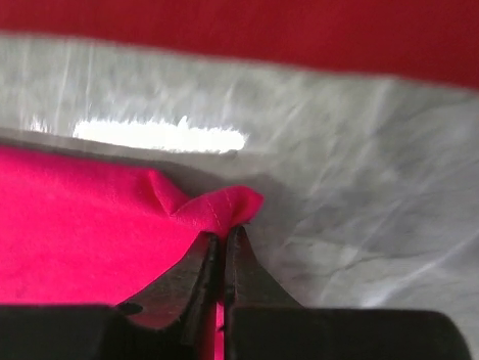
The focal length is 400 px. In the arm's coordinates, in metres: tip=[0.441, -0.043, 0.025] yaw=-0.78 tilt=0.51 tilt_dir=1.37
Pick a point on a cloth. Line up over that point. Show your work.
Cloth: pixel (9, 224)
Where the gripper would land: (233, 219)
Offset right in the image ≈ -0.114 m
Offset up in the image ≈ -0.021 m
Image right, in the arm's axes = (cos(yaw), sin(yaw)) = (cos(-0.78), sin(-0.78)) = (0.711, -0.703)
Image up, in the arm's axes = (-sin(yaw), cos(yaw)) = (0.703, 0.711)
Move = offset right × image right + offset up × image up = -0.114 × (0.711, -0.703) + (-0.021) × (0.703, 0.711) = (-0.096, 0.065) m
New position = tip + move = (0.441, -0.043) + (-0.096, 0.065) = (0.345, 0.022) m
Length of the move = √((-0.096)² + 0.065²) = 0.116 m
Lined up to begin with (within 0.02 m)? 0.116 ≥ 0.02, so no
